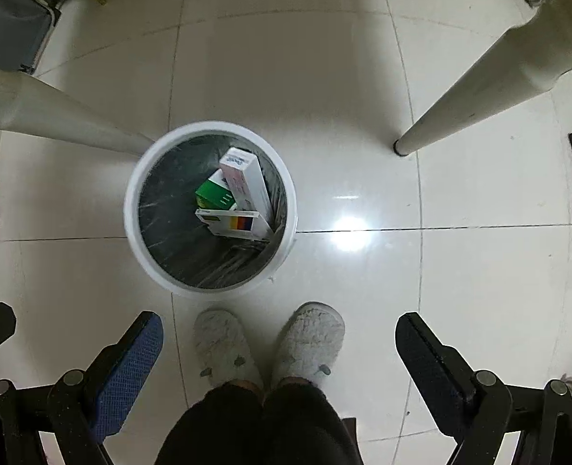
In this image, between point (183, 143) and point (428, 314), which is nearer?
point (183, 143)

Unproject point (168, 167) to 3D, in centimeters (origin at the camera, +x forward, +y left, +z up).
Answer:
(41.8, 17.7, 9.9)

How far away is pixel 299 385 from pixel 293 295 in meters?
0.193

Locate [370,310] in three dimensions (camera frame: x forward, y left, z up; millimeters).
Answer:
(626, -189, -173)

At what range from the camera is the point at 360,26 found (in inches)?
23.39

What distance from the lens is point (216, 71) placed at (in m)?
0.609

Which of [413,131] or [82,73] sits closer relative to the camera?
[413,131]

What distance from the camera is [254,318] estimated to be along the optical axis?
632 mm

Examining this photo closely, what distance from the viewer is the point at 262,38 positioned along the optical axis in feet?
1.977

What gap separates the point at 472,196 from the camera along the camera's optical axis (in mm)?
607

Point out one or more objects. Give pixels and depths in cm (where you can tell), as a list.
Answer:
- boxes [240, 194]
- bin [137, 237]: 38.5 cm

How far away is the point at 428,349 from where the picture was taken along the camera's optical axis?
0.285 ft

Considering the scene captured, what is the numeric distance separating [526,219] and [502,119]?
0.898 feet

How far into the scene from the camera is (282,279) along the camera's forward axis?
628 mm

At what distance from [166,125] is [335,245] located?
472mm

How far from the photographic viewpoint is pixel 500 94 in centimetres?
23.2

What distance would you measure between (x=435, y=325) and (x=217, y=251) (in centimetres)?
52.9
